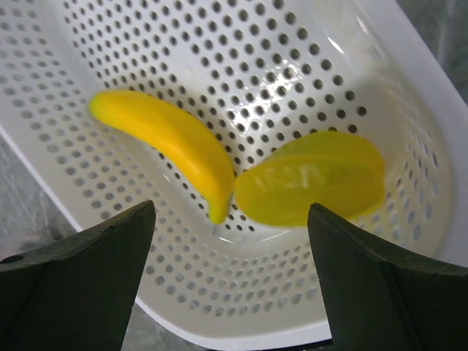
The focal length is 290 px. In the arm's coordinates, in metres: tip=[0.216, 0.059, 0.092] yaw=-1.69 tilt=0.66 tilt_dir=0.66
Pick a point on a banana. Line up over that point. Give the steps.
Banana: pixel (168, 139)
Spot straight below the gripper: (265, 177)
Offset right in the image ≈ -0.074 m
Offset up in the image ≈ 0.016 m
Image right, in the arm's axes = (cos(yaw), sin(yaw)) = (cos(-1.69), sin(-1.69)) = (-0.119, -0.993)
Image up, in the arm's axes = (-sin(yaw), cos(yaw)) = (0.993, -0.119)
Move = offset right × image right + offset up × image up = -0.074 × (-0.119, -0.993) + 0.016 × (0.993, -0.119) = (0.025, 0.072) m
Goal = tip + move = (0.216, 0.059) + (0.025, 0.072) = (0.241, 0.131) m
Length of the move = √(0.025² + 0.072²) = 0.076 m
Lined up already (within 0.02 m)? 0.076 ≥ 0.02, so no
